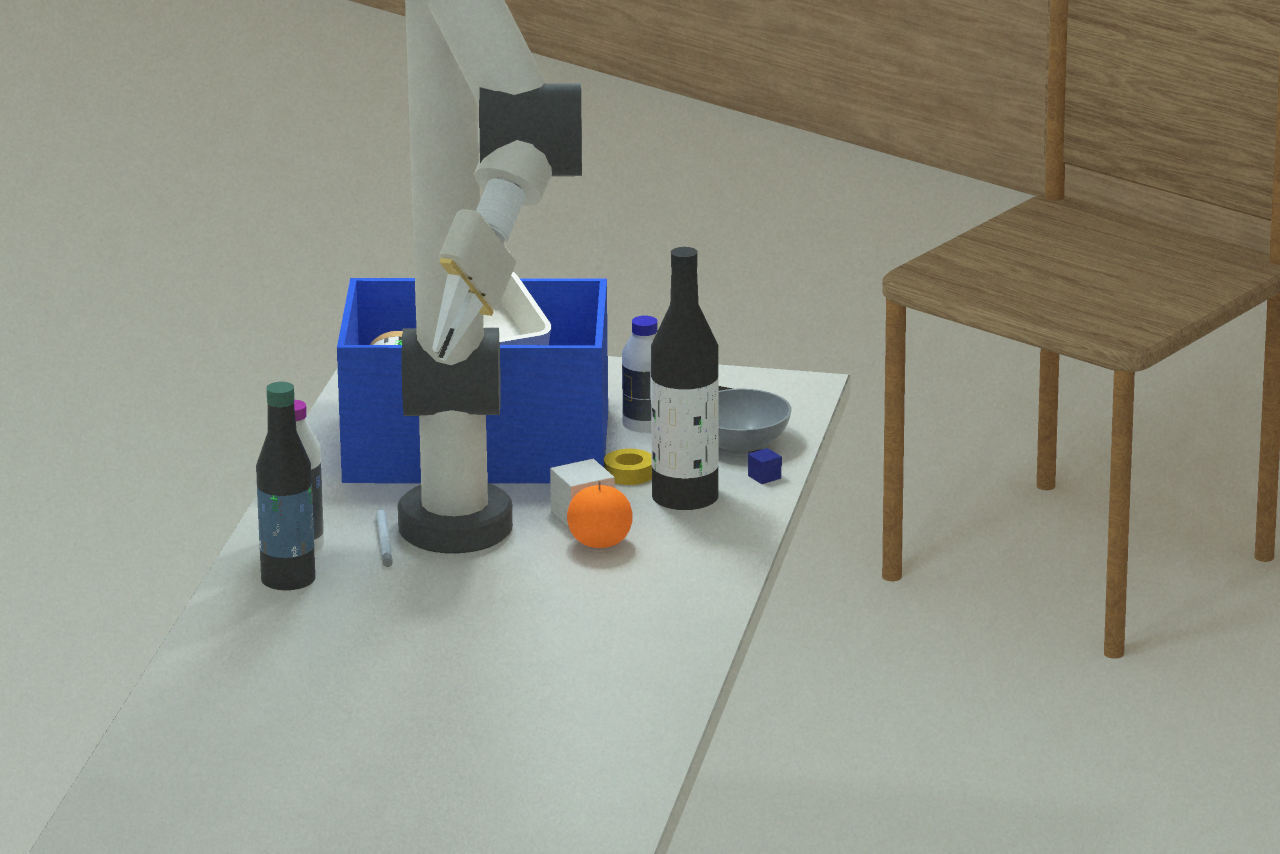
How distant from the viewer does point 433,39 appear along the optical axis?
17.043 feet

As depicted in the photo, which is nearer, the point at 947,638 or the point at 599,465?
the point at 599,465

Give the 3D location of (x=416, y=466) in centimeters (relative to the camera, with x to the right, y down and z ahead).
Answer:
(-25.6, 4.5, 562.5)

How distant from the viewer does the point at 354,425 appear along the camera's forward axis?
560.5 centimetres

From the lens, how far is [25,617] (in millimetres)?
6888

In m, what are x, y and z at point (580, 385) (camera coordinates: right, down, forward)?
(-0.068, -0.047, 5.578)

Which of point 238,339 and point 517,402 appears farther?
point 238,339

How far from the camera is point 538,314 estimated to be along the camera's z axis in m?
5.632

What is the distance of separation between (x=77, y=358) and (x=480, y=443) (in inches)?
92.51

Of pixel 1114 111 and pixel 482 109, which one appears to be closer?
pixel 482 109

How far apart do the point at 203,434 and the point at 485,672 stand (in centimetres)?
229.2

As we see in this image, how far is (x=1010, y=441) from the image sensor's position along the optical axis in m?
7.389

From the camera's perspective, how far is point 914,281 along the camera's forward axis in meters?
6.779

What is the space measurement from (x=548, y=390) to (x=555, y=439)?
0.203ft

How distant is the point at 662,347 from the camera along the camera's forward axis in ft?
18.031

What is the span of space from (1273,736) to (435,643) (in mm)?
1666

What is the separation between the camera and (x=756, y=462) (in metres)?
5.622
